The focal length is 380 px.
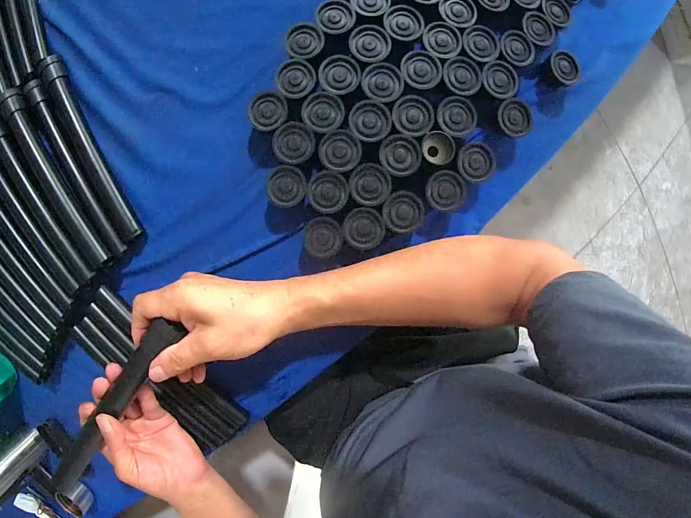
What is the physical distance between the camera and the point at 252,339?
0.896ft

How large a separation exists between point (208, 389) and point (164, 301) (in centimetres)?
15.6

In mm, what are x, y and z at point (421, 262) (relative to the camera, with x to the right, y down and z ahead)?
(61, 3, 302)

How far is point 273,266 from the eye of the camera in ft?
1.183

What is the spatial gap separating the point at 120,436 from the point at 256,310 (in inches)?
6.66

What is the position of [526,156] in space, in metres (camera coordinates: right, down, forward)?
(0.181, -0.100, 0.331)

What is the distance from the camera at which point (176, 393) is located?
0.368 meters

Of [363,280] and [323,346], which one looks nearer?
[363,280]

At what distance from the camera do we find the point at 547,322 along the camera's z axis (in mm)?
248

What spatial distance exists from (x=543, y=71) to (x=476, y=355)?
33.1cm

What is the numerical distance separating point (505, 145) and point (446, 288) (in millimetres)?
151

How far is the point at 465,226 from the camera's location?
1.134ft

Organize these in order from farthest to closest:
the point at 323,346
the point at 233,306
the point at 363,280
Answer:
the point at 323,346
the point at 363,280
the point at 233,306

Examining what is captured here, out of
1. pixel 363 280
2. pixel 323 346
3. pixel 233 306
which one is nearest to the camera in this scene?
pixel 233 306

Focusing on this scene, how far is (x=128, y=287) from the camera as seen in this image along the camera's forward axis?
35.9cm

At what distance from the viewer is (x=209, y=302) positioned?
26.1 cm

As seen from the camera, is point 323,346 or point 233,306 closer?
point 233,306

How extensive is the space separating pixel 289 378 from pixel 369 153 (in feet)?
0.803

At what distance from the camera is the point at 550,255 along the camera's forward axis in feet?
0.901

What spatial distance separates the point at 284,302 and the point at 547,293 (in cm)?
20.3

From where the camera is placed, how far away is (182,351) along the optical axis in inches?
10.24

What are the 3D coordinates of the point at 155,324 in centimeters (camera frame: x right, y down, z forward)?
(-14.8, 5.2, 26.6)
